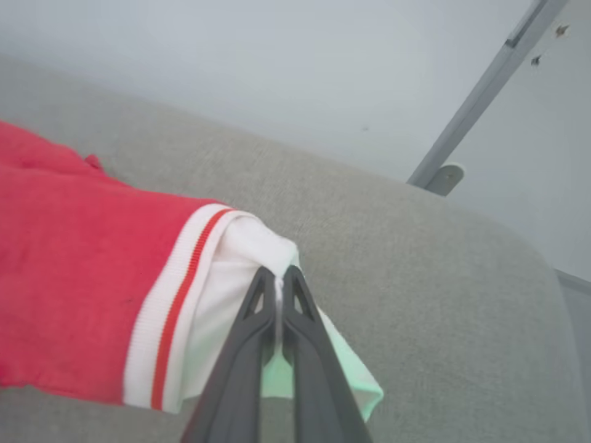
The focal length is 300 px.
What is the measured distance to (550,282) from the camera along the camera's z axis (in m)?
0.316

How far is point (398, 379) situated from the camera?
0.728 ft

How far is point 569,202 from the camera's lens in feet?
1.676

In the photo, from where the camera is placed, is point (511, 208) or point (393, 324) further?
point (511, 208)

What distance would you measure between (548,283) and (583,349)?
1.972ft

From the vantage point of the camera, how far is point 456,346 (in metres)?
0.251

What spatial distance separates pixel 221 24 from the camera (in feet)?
1.164

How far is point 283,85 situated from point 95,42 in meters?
0.272

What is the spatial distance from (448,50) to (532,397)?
346 millimetres

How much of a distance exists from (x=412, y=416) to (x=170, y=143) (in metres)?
0.315

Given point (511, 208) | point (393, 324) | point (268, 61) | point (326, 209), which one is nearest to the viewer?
point (393, 324)

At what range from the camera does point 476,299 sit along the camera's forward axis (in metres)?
0.284

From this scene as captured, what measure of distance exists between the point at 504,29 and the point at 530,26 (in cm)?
4.1

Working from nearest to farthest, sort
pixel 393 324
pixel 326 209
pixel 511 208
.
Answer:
pixel 393 324, pixel 326 209, pixel 511 208

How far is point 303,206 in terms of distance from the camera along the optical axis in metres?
0.294

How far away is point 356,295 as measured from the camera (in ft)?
0.826

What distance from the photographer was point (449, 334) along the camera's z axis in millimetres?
256

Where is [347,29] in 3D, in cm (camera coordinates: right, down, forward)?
(5.8, -21.6, 34.0)

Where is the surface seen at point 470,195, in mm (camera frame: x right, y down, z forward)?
(305, -46, 549)

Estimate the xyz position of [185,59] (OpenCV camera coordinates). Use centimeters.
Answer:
(-14.9, -21.9, 39.6)

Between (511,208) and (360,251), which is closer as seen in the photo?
(360,251)

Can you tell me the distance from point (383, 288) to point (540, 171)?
15.47 inches

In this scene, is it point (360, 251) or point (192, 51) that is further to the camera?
point (192, 51)
